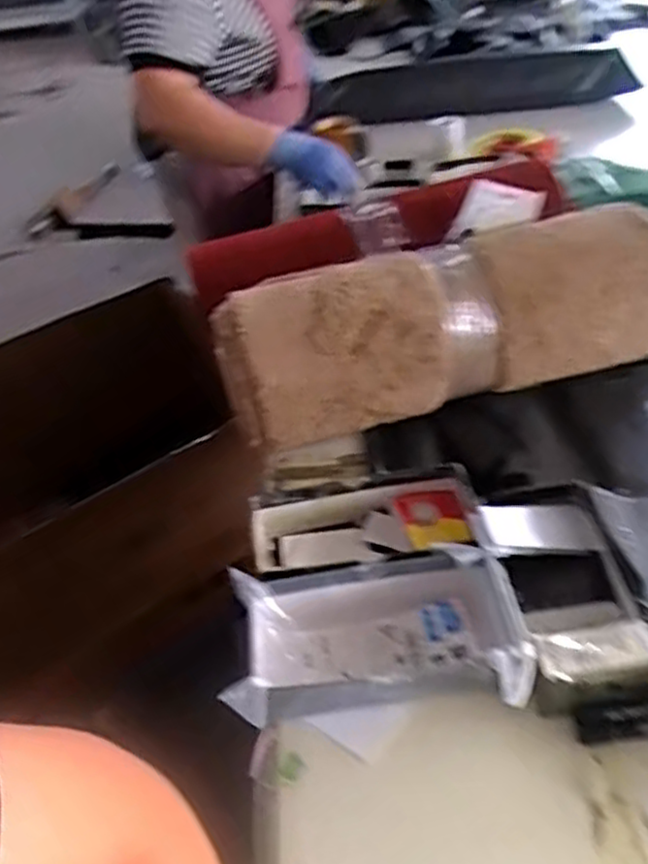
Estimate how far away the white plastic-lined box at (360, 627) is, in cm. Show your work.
Endpoints: (221, 695), (536, 668)
Actual size ≈ 27.5 cm
Size in pixels = √((536 - 221)² + (695 - 668)²) = 316 px
Focal length ≈ 720 px
Depth = focal length · actual size / size in pixels = 720 · 27.5 / 316 = 62.7 cm
